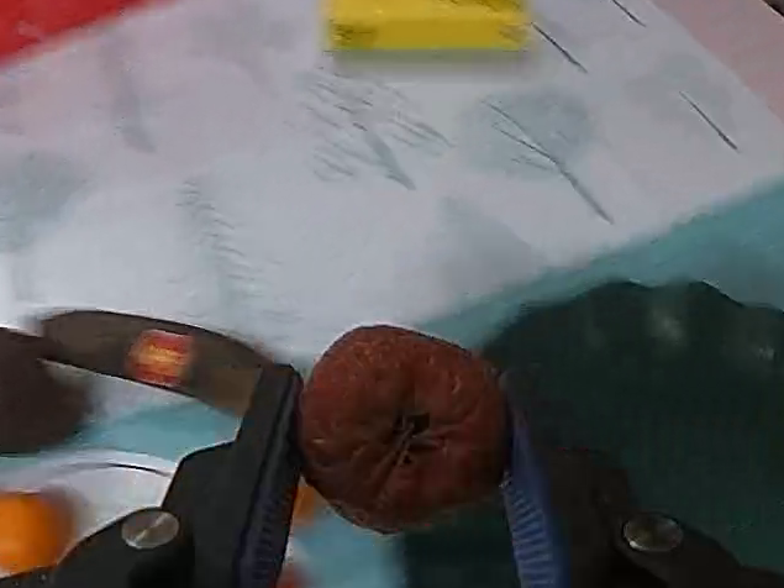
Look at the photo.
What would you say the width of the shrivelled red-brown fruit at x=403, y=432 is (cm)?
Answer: 2.9 cm
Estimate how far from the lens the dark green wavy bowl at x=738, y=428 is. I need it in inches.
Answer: 12.3 in
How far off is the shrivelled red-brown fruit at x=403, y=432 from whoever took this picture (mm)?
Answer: 100 mm
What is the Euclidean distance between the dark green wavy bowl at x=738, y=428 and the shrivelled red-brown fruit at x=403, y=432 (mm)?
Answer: 276 mm
